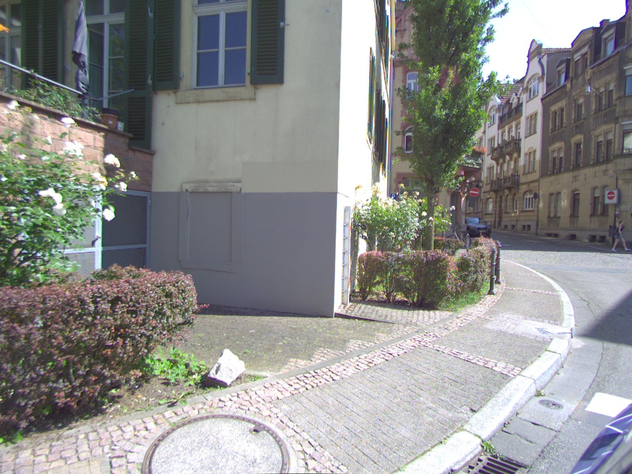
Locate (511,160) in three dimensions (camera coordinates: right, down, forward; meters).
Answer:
(20.72, -7.79, 42.38)

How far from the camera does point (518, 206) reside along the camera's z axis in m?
40.8

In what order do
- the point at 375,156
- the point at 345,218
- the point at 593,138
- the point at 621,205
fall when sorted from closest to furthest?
the point at 345,218, the point at 375,156, the point at 621,205, the point at 593,138

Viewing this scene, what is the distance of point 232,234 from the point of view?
5887mm

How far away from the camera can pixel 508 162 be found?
42.6m

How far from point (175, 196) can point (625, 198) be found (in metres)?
28.8

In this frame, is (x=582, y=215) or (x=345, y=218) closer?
(x=345, y=218)

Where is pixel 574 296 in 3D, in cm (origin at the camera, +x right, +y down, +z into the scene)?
(568, 125, 883)

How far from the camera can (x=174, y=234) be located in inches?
240

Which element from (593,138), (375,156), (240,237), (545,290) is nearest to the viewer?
(240,237)

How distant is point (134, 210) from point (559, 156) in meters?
35.3

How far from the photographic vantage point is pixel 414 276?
20.9 ft

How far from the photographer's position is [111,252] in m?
6.09

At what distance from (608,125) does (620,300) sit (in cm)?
2404

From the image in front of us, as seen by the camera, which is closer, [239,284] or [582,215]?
[239,284]

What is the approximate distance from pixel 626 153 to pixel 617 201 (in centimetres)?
290

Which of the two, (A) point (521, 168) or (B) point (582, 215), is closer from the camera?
(B) point (582, 215)

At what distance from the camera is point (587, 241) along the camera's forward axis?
2772 cm

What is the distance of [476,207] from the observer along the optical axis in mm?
51840

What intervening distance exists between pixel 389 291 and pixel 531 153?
37098 mm

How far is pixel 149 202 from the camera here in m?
6.10

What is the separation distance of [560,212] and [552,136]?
6.27 m

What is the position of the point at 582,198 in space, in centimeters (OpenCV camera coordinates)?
(1999, -283, 3022)
